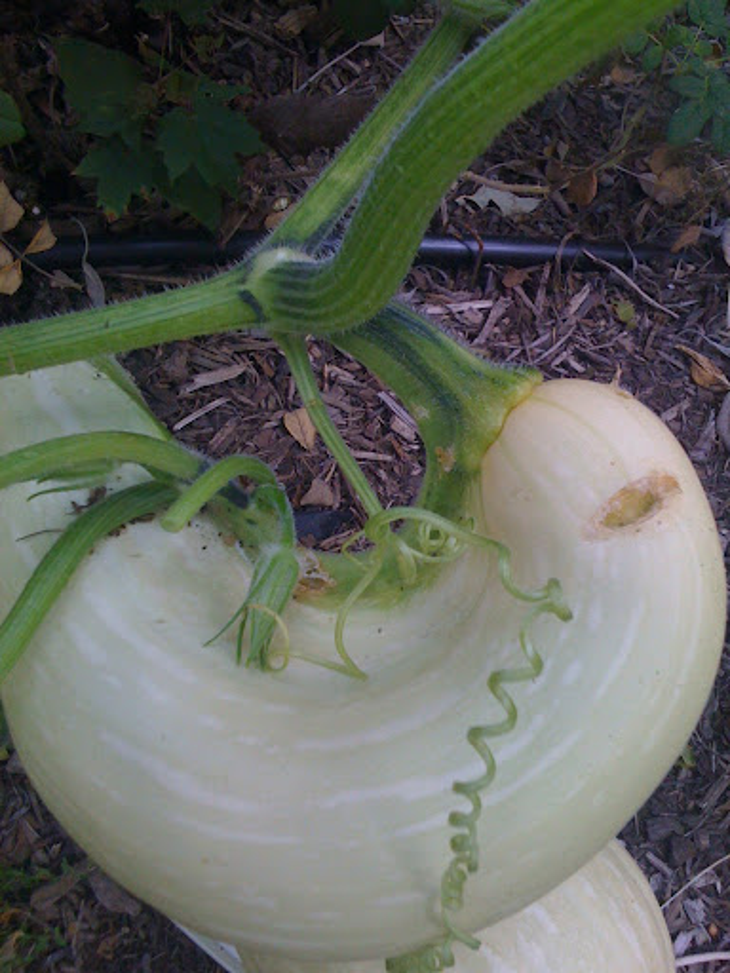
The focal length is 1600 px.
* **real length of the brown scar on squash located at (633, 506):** 0.039 meters.
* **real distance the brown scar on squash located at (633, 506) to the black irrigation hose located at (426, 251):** 0.412 meters.
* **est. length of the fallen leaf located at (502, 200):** 0.052 meters.
